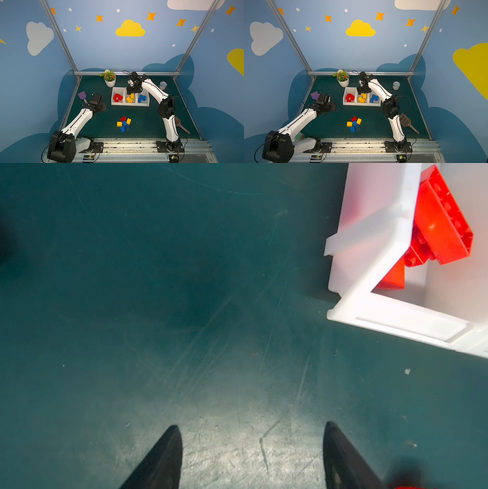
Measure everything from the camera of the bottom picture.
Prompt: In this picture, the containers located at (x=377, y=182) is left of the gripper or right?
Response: Right, no doubt.

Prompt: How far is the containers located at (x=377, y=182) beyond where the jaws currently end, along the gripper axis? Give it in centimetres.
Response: About 10.9cm along the axis.

